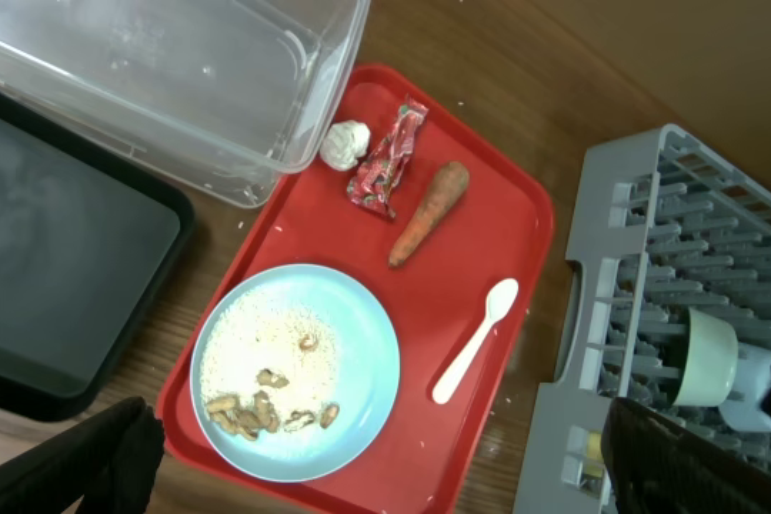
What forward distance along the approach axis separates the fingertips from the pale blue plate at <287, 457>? 21.0 centimetres
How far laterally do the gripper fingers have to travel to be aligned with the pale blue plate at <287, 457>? left: 8.1 centimetres
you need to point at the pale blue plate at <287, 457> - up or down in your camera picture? down
